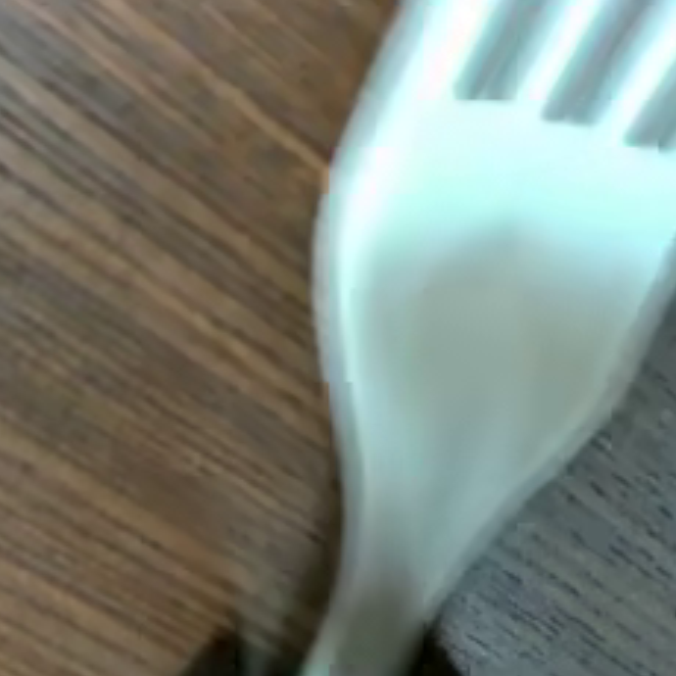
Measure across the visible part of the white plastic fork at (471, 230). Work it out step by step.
Actual size ≈ 3.1 cm
Edge pixels: (343, 143), (644, 349)
Size in the image = √((644 − 343)² + (349 − 143)²) = 365 px
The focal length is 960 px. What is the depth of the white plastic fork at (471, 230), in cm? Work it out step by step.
Depth = focal length × actual size ÷ size in the image = 960 × 3.1 ÷ 365 = 8.2 cm
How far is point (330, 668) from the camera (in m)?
0.096
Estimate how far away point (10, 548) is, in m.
0.090
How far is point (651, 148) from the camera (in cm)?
7.2
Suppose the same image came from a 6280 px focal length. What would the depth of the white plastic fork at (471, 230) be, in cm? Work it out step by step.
Depth = focal length × actual size ÷ size in the image = 6280 × 3.1 ÷ 365 = 53.3 cm
